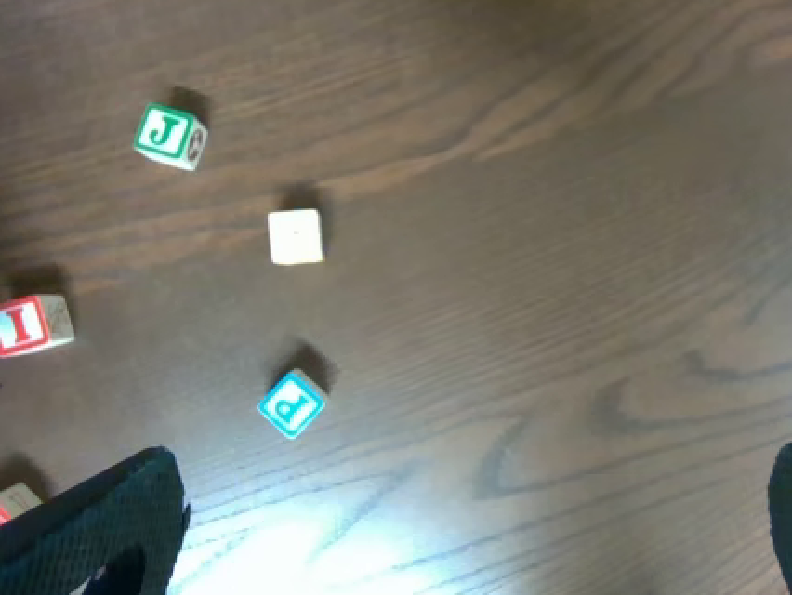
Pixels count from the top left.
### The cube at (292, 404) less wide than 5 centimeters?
Yes

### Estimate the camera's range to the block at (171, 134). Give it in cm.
36.8 centimeters

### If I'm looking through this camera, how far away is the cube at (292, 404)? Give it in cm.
36.8 centimeters

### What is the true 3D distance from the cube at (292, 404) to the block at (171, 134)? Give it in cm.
18.1 centimeters

